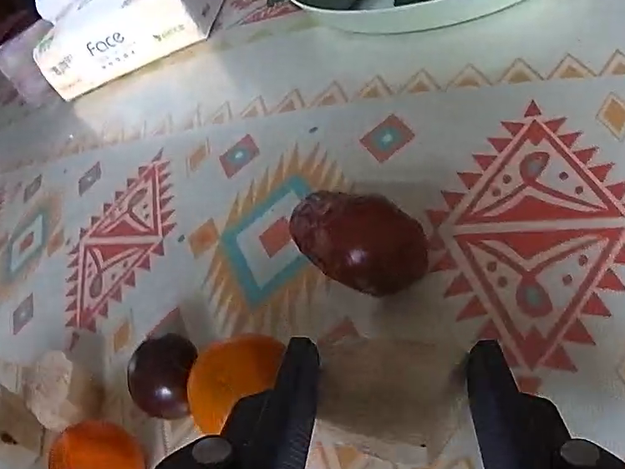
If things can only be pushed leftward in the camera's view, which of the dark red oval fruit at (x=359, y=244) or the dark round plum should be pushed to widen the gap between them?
The dark round plum
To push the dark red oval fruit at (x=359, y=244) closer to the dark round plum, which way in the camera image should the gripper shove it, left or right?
Left
